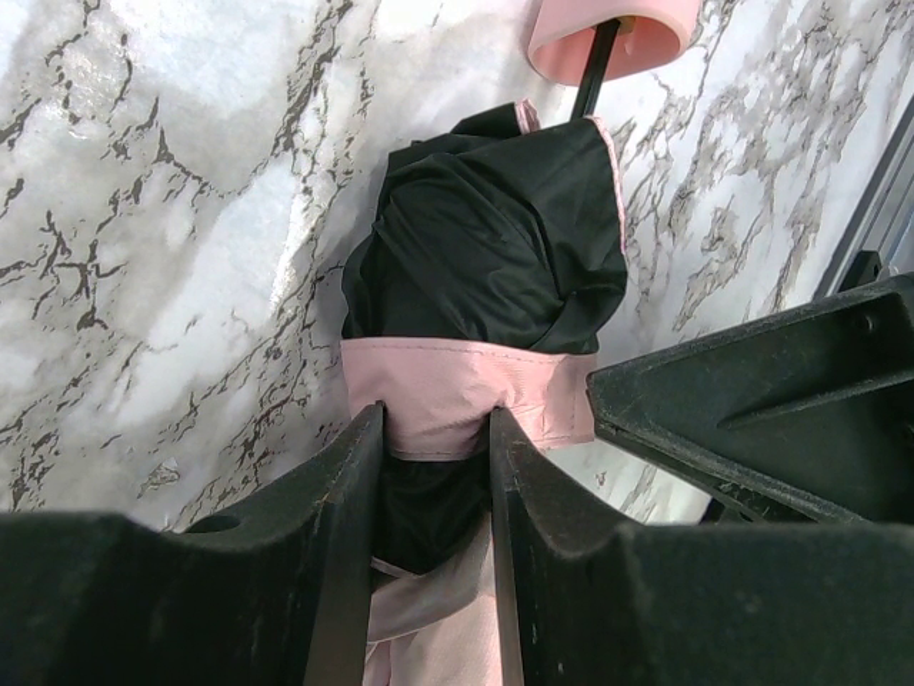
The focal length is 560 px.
[INFO] the thin dark shaft located at <601, 49> depth along approach from the gripper tips: 0.096 m
[INFO] jaw tips to the pale pink fabric compact umbrella located at <483, 282> forward along the gripper's axis: 0.019 m
[INFO] the pale pink fabric compact umbrella located at <483, 282> left/right from fingers: right by 0.012 m
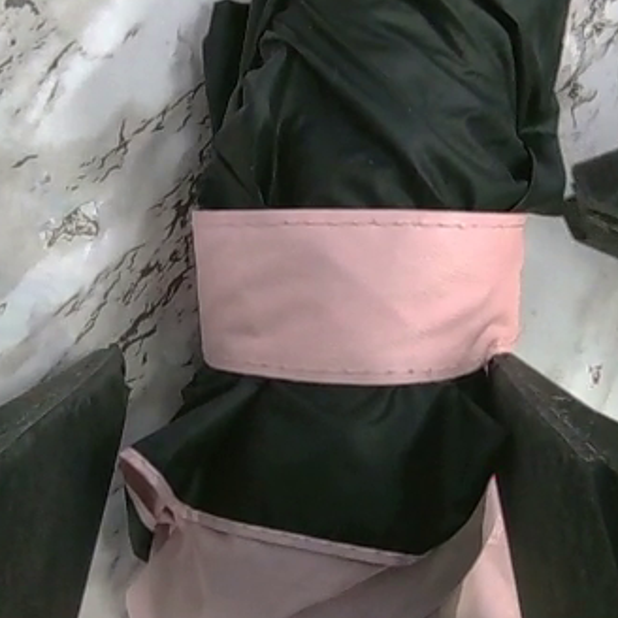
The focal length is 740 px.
[INFO] the umbrella located at <315, 522> left/right from fingers: right by 0.003 m
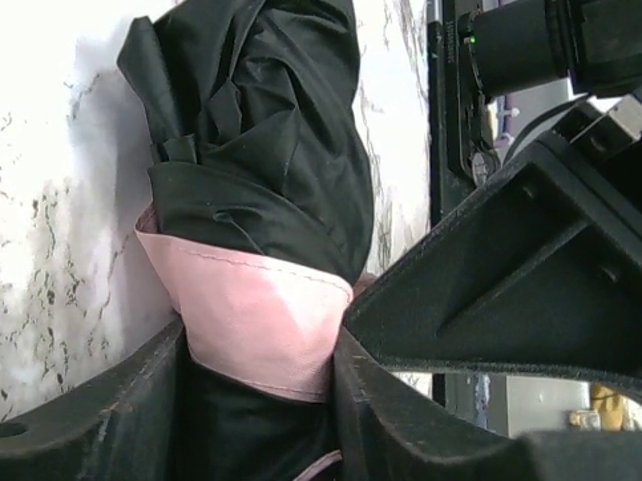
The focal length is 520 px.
[INFO] the umbrella located at <255, 229> left/right from fingers: right by 0.002 m
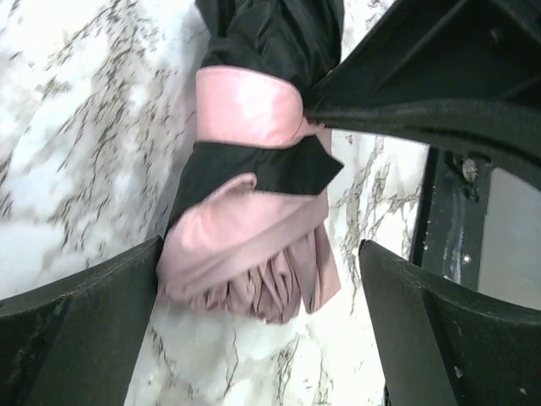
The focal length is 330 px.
[INFO] the pale pink fabric compact umbrella located at <247, 249> left/right from fingers: left by 0.003 m
